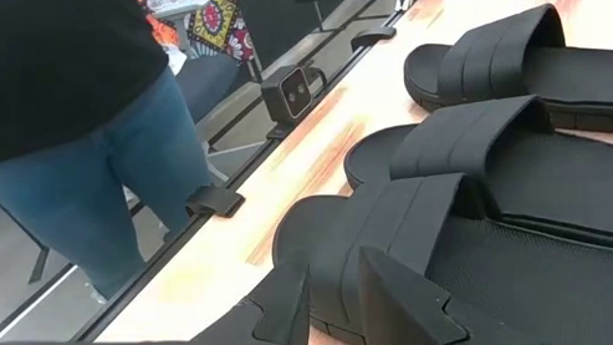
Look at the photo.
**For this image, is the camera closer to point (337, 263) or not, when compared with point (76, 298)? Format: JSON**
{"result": true}

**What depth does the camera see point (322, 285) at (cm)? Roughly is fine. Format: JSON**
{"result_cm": 21}

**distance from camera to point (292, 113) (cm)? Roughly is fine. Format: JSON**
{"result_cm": 42}

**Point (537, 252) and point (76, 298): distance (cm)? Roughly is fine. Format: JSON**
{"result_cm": 163}

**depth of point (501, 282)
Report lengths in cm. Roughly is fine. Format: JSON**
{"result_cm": 20}

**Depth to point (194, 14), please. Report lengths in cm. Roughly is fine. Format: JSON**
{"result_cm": 227}

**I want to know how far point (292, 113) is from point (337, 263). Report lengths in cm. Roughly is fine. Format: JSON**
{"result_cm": 24}

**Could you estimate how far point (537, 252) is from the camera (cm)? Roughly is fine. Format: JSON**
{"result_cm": 21}

